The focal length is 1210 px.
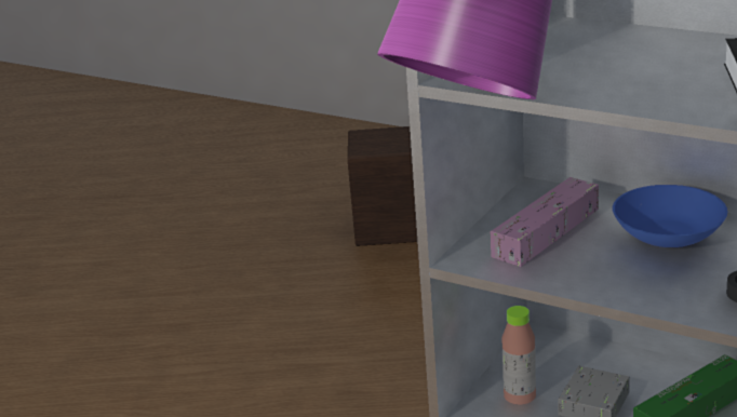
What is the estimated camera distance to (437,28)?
0.582 meters

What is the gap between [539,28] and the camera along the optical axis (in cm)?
59.7

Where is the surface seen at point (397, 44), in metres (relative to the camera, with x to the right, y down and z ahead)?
(0.014, -0.081, 0.594)

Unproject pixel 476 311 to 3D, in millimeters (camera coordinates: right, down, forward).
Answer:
(149, 143, 1665)

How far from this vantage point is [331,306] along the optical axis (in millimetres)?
2422

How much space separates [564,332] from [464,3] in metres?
1.280

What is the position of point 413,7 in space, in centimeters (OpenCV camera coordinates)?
(2.2, -9.9, 59.4)

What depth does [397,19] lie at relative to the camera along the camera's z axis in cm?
60.3

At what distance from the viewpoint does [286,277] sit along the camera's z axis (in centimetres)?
254.2

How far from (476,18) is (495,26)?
0.010m

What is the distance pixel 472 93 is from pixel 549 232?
255 mm

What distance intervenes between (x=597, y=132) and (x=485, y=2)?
1.086 meters

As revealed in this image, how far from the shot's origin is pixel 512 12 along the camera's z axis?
58.3 cm

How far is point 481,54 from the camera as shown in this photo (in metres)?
0.578

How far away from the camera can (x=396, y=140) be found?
2.595 metres

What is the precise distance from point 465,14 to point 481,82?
3.18 inches

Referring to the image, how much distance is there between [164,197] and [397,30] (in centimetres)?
239.4

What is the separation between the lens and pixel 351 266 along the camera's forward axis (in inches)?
100.82
